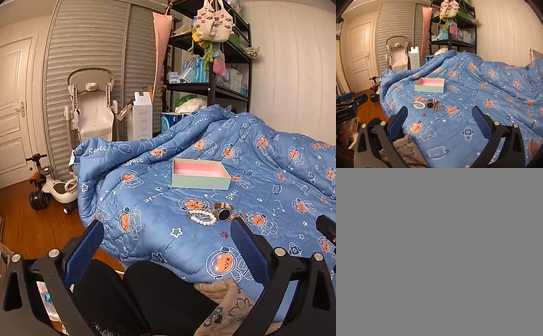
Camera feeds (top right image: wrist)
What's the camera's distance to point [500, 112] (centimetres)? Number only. 31.2
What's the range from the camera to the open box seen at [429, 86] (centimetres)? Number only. 51.2
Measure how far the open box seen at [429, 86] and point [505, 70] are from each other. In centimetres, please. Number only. 67.9
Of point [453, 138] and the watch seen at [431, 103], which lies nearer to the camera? point [453, 138]
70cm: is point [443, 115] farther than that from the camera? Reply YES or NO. NO
